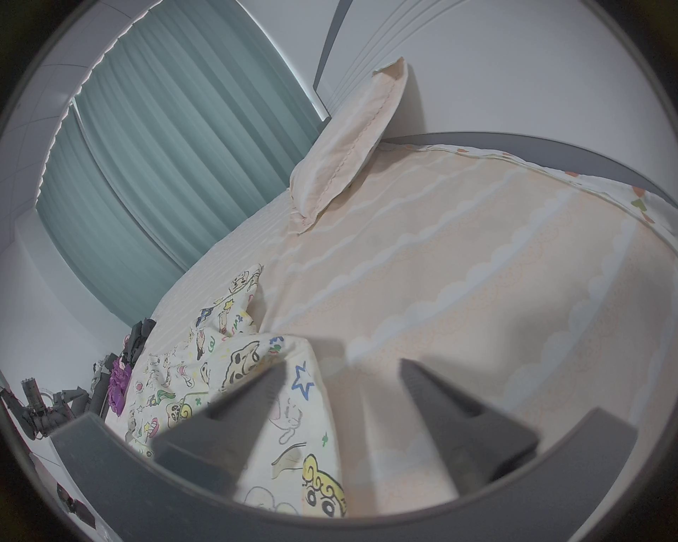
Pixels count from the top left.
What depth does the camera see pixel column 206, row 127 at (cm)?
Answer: Its depth is about 92.2 cm.
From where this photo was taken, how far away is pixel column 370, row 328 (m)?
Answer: Somewhere near 0.135 m.
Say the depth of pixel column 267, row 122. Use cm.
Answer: 106.6 cm, roughly.
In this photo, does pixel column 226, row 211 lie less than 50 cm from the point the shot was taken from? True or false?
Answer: false
